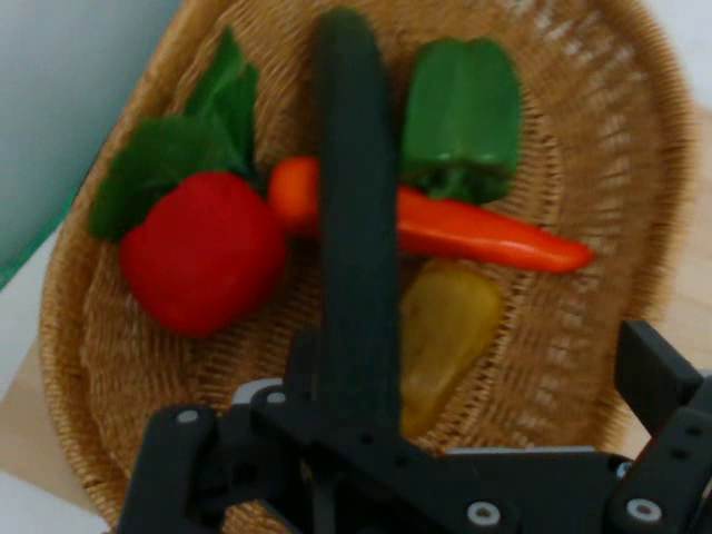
- how far is it the red vegetable at 201,267 to point 234,474
Measure in metres. Tell me briefly.
- Best guess: 0.185 m.
- In three-dimensional space, how far apart are the cucumber at 356,223 and point 439,228 in metres? Tell me briefly.
- Roughly 0.061 m.
- Is point 234,474 nearer to the camera than the red vegetable at 201,267, or the other way round? Tell me briefly.
- It's point 234,474.
